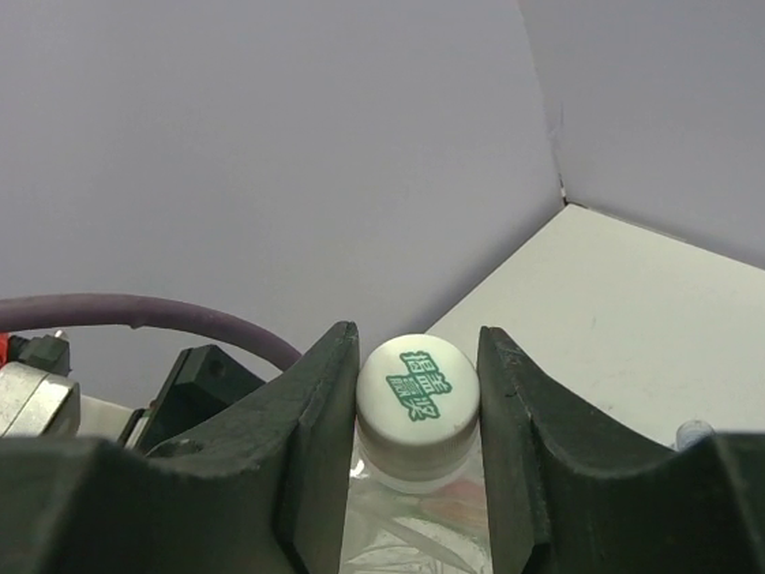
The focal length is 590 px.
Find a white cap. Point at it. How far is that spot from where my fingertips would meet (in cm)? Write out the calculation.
Where the fingertips would meet: pixel (417, 333), depth ~ 14.9 cm
White cap: pixel (419, 394), depth ~ 13.2 cm
Ahead = object depth - fingertip depth = 13.2 - 14.9 = -1.7 cm
Right of the fingertips ~ 0.1 cm
Down from the fingertips ~ 1.2 cm
Distance = sqrt(ahead**2 + right**2 + down**2) = sqrt((-1.7)**2 + 0.1**2 + 1.2**2) = 2.1 cm
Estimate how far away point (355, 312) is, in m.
0.785
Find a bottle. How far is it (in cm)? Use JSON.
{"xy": [419, 487], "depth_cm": 13.6}
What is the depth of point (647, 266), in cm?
83.0
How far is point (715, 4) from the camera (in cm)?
59.9
